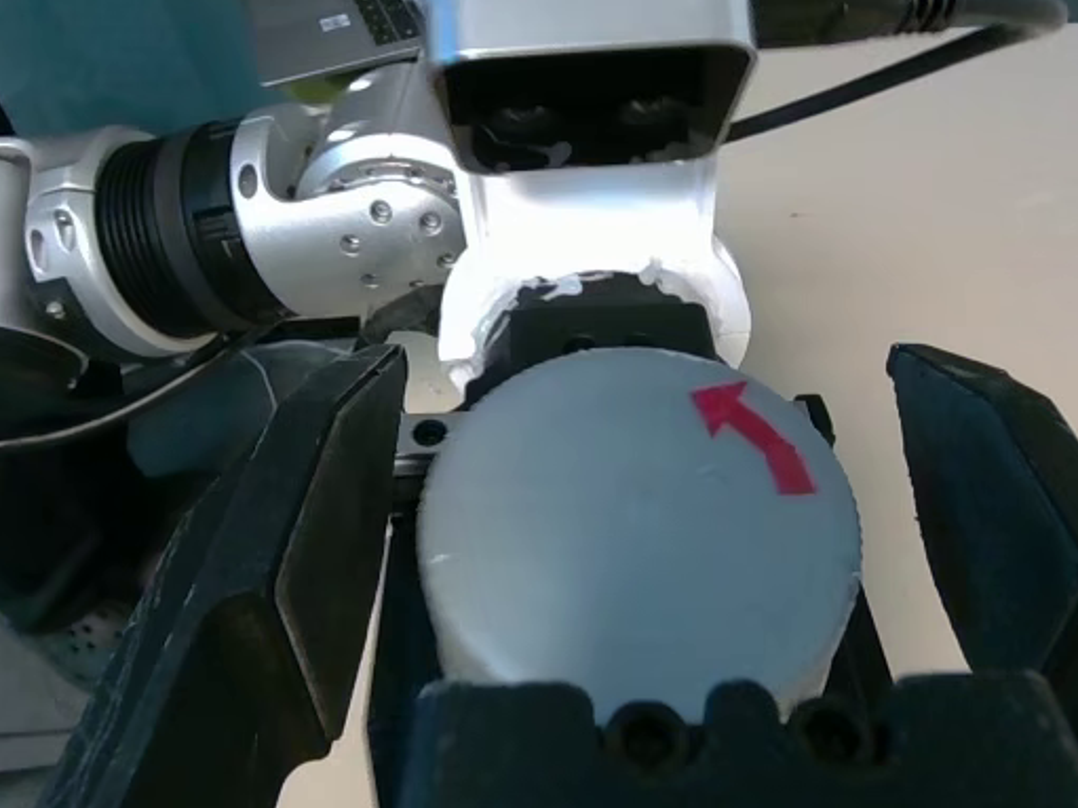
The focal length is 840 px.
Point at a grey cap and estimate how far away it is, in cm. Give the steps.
Position in the image: (640, 532)
Edges: (418, 539), (857, 529)
Size in the image = sqrt((857 - 418)^2 + (539 - 529)^2) = 439 px
True size: about 4.9 cm
Distance from the camera = focal length * true size / size in the image = 840 * 4.9 / 439 = 9.4 cm
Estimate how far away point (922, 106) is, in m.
0.537
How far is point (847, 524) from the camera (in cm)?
9.4
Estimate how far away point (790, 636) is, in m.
0.085
